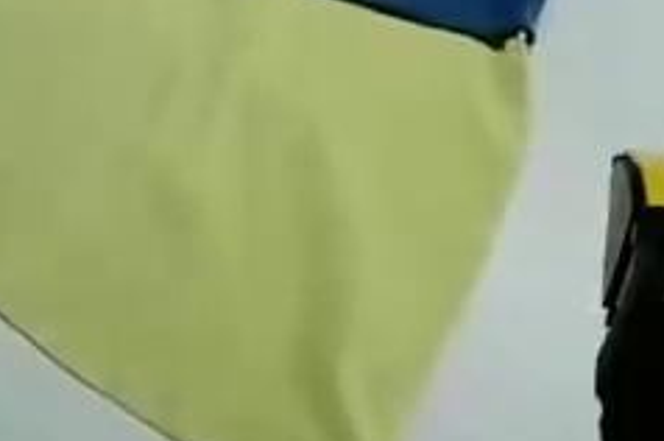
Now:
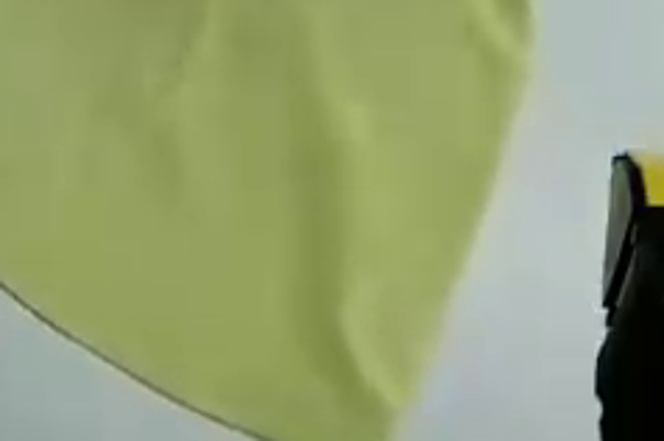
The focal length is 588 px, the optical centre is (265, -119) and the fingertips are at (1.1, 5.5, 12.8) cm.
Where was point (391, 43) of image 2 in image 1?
[395, 126]
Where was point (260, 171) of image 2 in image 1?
[263, 232]
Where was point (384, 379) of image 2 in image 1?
[374, 433]
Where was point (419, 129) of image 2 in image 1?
[417, 209]
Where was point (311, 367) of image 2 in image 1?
[306, 416]
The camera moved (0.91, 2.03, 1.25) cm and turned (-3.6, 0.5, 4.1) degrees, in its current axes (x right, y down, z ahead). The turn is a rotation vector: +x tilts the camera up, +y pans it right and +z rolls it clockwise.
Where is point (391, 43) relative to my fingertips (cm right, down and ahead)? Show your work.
Same point in image 1: (395, 126)
Lens distortion: too large to triangulate
Depth ≈ 23.5 cm
Right of the camera ≈ 5.3 cm
Down from the camera ≈ 6.8 cm
From the fingertips = (right, down, depth) - fingertips = (5.3, 6.8, 23.5) - (1.1, 5.5, 12.8) = (4.2, 1.3, 10.7) cm
Is that point where the fingertips would close? no
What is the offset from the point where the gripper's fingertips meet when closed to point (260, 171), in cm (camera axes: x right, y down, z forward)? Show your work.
Same point in image 1: (263, 232)
Lens distortion: too large to triangulate
Depth ≈ 19.6 cm
Right of the camera ≈ -0.2 cm
Down from the camera ≈ 10.6 cm
From the fingertips = (right, down, depth) - fingertips = (-0.2, 10.6, 19.6) - (1.1, 5.5, 12.8) = (-1.3, 5.1, 6.8) cm
Is that point where the fingertips would close? no
